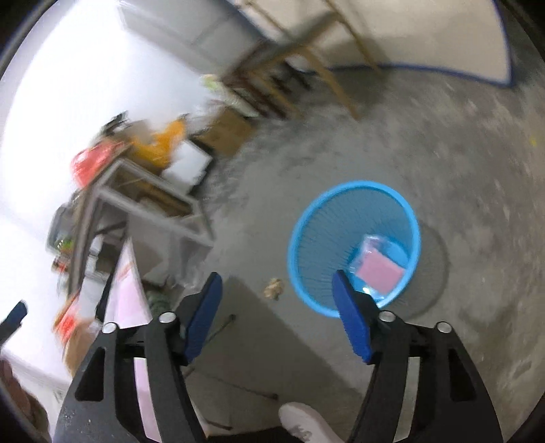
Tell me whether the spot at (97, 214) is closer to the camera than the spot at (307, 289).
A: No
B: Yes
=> A
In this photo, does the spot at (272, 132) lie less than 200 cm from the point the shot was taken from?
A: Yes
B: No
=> A
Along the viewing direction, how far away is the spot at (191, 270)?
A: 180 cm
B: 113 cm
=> B
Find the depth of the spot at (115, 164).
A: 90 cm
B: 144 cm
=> A
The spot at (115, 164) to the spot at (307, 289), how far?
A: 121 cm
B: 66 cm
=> A
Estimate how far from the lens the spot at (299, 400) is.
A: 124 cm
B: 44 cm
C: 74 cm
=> B
